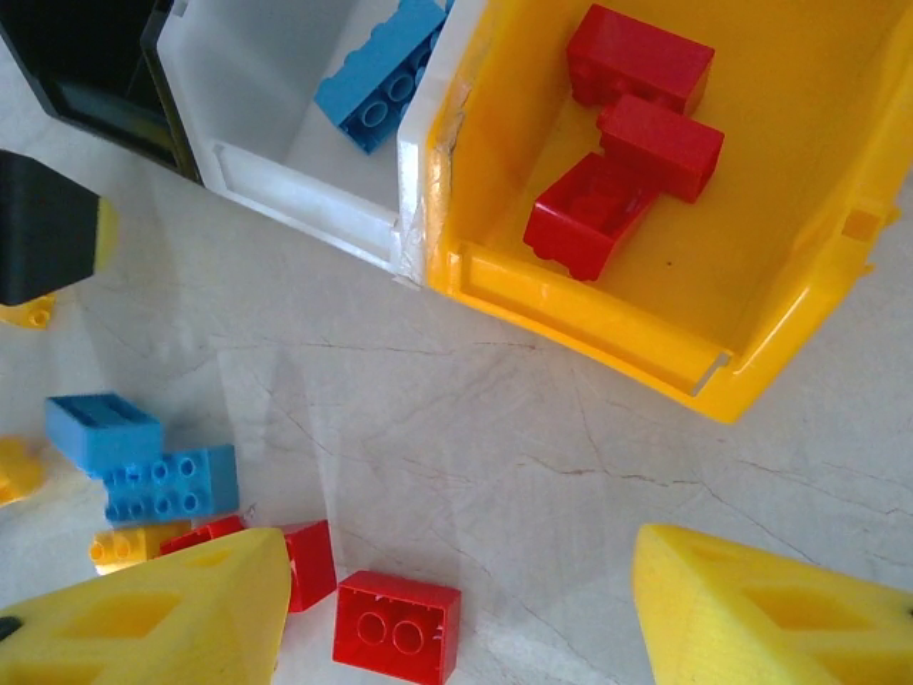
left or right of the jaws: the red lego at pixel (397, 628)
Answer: Left.
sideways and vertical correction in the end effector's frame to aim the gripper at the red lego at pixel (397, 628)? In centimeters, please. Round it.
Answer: 2 cm left, 13 cm down.
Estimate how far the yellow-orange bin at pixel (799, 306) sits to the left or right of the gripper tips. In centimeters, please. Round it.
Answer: 9 cm right.
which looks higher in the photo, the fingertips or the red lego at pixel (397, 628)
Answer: The fingertips.
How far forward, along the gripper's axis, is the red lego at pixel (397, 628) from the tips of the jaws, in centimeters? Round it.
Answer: 8 cm.
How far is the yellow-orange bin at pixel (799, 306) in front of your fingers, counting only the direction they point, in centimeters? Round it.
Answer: 6 cm.
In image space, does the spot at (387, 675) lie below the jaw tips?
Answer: Yes.
